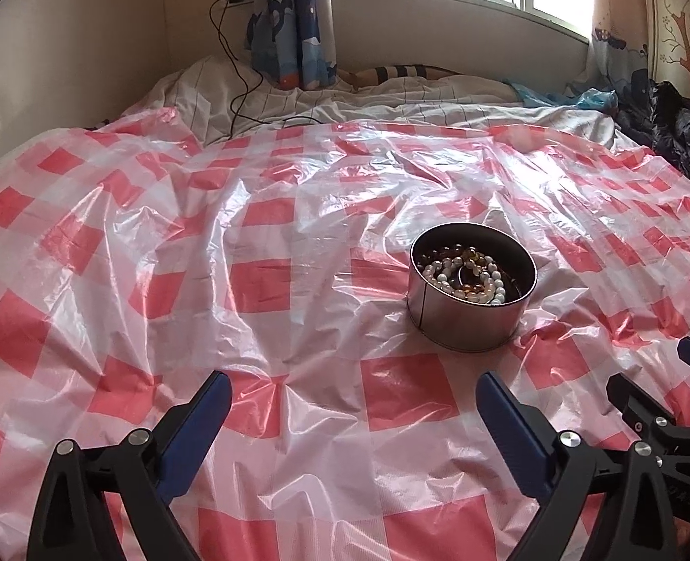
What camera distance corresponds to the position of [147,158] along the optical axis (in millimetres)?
363

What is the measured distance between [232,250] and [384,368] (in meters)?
0.185

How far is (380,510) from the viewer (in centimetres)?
12.1

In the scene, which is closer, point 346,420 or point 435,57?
point 346,420

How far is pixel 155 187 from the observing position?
0.342 m

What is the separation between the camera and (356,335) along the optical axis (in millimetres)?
215

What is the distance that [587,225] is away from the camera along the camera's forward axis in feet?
0.973

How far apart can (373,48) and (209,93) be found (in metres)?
0.603

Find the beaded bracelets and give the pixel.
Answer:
(468, 274)

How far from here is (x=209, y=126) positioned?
60.3cm

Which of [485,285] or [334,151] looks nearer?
[485,285]

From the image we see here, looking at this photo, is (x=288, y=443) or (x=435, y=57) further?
(x=435, y=57)

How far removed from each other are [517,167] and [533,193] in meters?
0.098

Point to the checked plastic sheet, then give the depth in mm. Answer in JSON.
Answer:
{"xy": [276, 244], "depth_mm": 288}

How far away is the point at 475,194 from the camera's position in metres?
0.359

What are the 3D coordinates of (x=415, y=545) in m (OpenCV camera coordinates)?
(0.033, 0.128, 0.102)

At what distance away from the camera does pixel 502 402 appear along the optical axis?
8.1cm

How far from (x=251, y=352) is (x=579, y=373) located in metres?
0.248

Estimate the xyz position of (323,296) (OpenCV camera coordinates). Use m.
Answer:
(-0.017, 0.012, 0.243)
